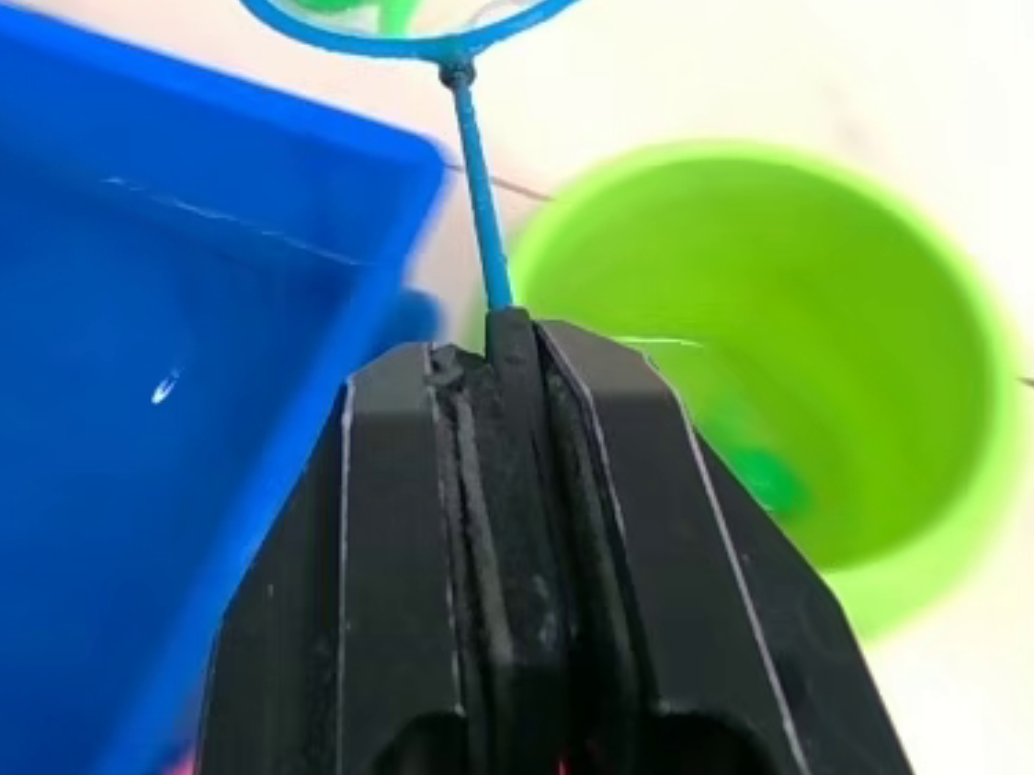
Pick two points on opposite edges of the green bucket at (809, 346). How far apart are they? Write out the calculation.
Physical span ~ 10.8 cm
Edge pixels: (618, 158), (994, 528)
Span in pixels = sqrt((994 - 618)**2 + (528 - 158)**2) = 528 px
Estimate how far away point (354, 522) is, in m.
0.06
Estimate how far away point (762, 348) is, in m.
0.28
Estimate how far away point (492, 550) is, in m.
0.07
